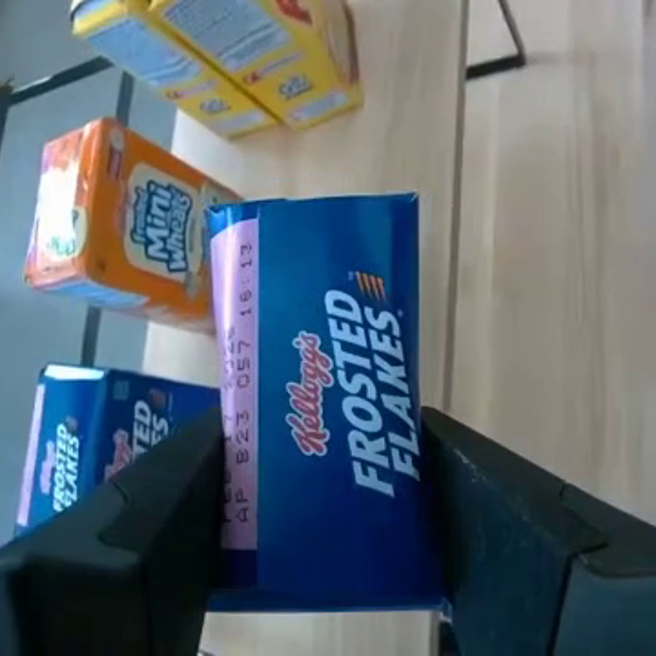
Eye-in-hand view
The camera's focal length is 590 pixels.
Q1. I'm wondering whether the blue cereal box at [330, 549] is less wide than 14 mm. True or false?
A1. false

Q2. From this vantage point, how far off is the blue cereal box at [330, 549]? Tell me briefly.
A2. It's about 86 mm away.

Q3. How long is the blue cereal box at [330, 549] from one end to the other? Tell me briefly.
A3. I make the blue cereal box at [330, 549] about 66 mm.

